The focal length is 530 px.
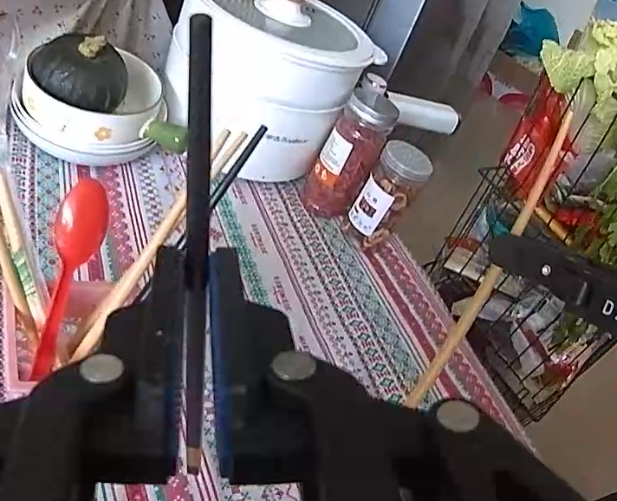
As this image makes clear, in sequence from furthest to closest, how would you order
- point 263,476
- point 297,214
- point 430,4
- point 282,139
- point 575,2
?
point 575,2, point 430,4, point 297,214, point 282,139, point 263,476

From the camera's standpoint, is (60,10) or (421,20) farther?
(421,20)

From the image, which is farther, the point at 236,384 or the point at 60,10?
the point at 60,10

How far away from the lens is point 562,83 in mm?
515

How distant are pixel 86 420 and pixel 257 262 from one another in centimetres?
45.3

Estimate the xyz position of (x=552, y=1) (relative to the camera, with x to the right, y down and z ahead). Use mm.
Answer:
(1373, -1210, 2418)

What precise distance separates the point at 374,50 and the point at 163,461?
23.00 inches

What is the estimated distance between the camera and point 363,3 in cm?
73.5

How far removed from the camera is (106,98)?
469 millimetres

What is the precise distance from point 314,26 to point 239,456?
0.568 metres

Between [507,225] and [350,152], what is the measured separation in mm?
261

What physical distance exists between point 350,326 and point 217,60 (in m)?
0.292

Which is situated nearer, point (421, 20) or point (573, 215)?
point (573, 215)

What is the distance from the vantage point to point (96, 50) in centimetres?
45.7

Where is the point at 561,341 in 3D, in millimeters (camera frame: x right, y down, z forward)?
(323, 129, 621)

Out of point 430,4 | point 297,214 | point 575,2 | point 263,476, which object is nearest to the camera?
point 263,476

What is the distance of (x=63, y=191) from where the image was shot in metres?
0.464

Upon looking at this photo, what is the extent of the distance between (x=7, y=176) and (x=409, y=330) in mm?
414

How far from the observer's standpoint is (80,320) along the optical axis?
0.993ft

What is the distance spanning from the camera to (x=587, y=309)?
0.670ft

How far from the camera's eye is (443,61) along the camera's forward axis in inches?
38.87

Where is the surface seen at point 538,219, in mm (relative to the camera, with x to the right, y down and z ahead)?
(293, -25, 634)

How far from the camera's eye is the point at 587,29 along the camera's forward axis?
1.685 feet
